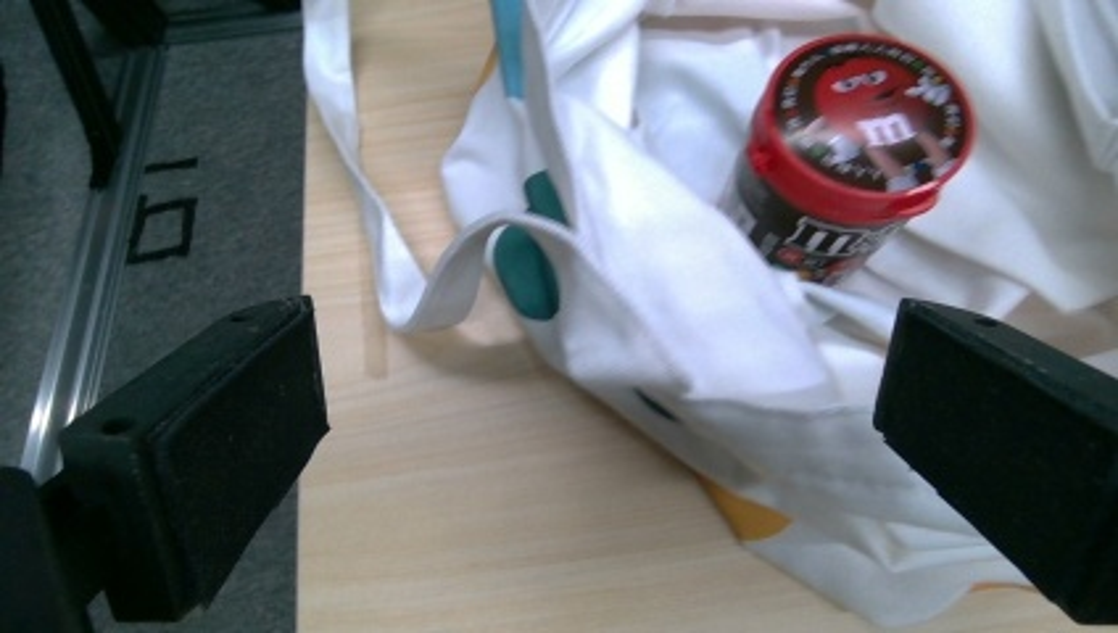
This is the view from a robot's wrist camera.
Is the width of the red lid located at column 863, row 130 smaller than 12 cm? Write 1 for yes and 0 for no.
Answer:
1
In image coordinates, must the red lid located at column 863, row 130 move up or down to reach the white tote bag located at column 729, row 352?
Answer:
down
